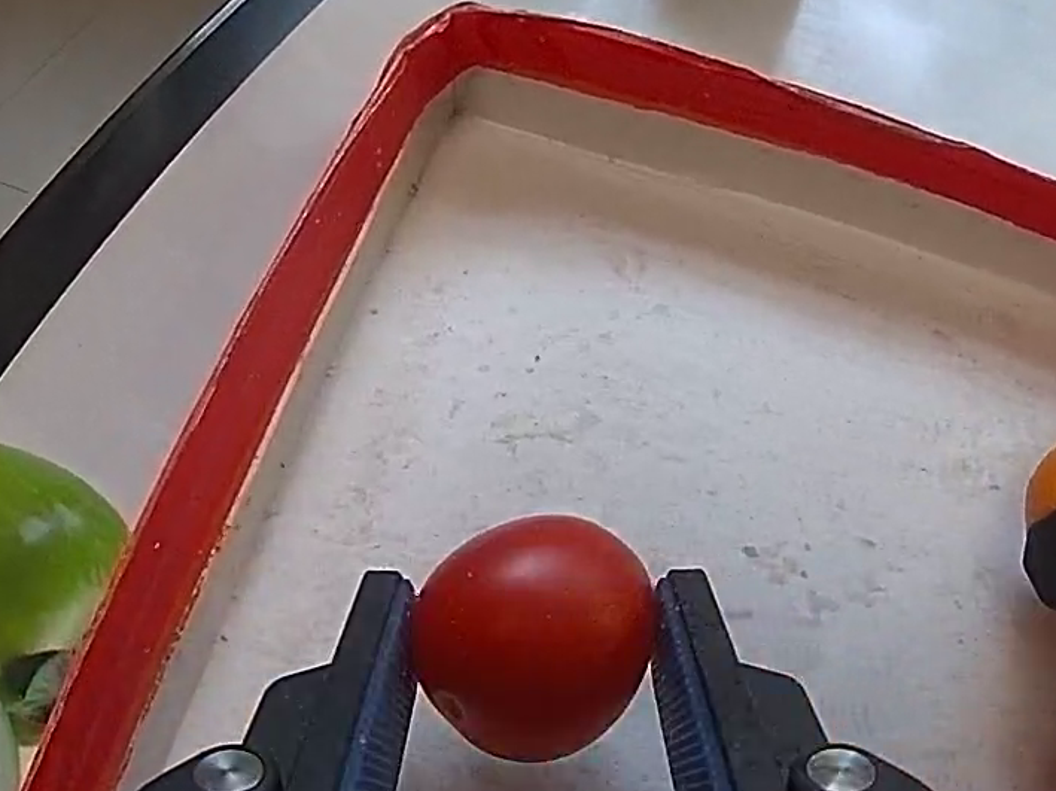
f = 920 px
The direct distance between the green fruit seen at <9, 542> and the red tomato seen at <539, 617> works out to nine centimetres.
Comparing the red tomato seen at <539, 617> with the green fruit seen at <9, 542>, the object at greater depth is the green fruit.
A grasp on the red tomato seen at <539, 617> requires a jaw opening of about three centimetres.
